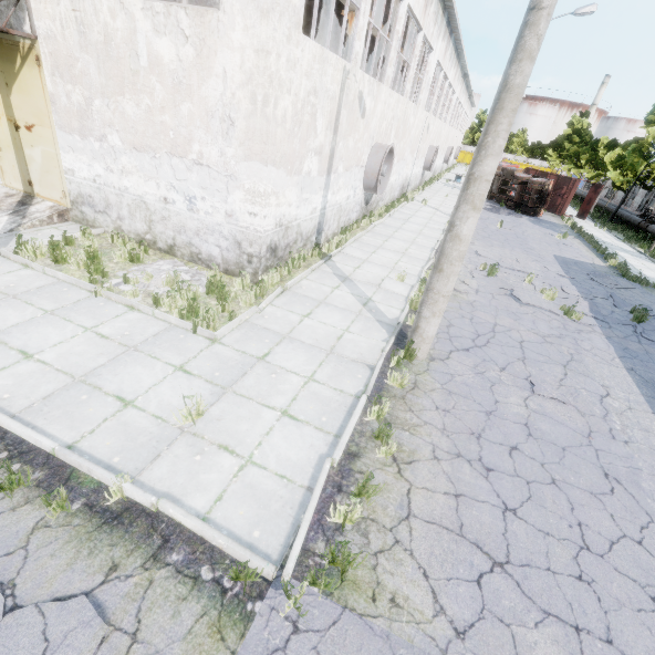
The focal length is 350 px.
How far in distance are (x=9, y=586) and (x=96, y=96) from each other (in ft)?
32.8

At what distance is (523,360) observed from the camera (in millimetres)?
8284

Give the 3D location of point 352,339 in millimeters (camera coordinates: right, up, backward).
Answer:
(547, -262, -7737)

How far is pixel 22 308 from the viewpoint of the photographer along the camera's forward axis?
671 centimetres

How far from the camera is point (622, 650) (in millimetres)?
3544

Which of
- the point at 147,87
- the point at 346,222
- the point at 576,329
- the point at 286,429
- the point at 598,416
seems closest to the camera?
the point at 286,429

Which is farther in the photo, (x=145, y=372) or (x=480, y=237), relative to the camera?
(x=480, y=237)

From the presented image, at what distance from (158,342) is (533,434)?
6.88 meters

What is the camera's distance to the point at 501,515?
464 cm

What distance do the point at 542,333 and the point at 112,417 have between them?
10191 mm

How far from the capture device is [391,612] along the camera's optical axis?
3.49 metres

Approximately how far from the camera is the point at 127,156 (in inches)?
357

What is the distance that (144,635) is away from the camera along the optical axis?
3044 millimetres

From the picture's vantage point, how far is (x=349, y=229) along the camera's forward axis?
48.1 ft

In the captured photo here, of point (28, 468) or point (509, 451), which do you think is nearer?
point (28, 468)

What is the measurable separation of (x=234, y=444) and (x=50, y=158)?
34.3 ft

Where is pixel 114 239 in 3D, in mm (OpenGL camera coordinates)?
(-5969, 2457, -9988)

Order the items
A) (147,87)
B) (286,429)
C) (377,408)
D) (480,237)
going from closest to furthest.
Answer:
(286,429)
(377,408)
(147,87)
(480,237)

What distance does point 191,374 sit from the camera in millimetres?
5943

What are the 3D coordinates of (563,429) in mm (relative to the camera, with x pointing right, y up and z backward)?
(4269, -1855, -6353)

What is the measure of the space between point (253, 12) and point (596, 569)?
33.5ft

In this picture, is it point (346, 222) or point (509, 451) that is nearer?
point (509, 451)

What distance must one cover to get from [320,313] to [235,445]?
4278 millimetres
